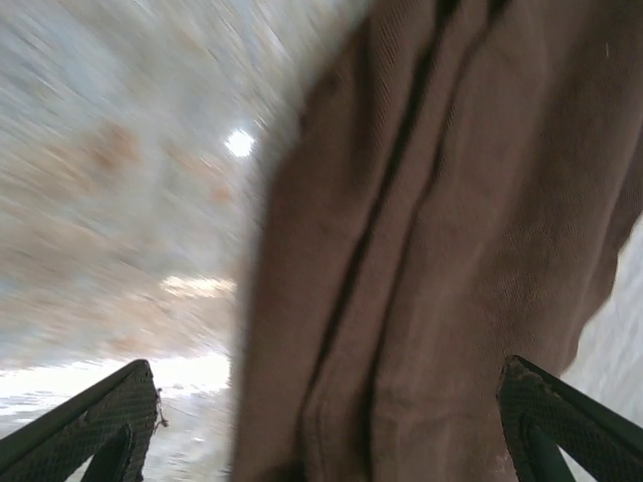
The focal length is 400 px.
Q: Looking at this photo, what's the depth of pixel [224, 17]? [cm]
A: It's 11.9 cm away.
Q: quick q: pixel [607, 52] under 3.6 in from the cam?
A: No
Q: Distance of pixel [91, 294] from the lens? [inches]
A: Around 4.7 in.
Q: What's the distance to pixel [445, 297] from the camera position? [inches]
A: Close to 7.4 in.
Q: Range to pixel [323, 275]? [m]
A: It's about 0.154 m away.
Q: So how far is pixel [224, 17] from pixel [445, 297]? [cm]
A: They're about 14.7 cm apart.
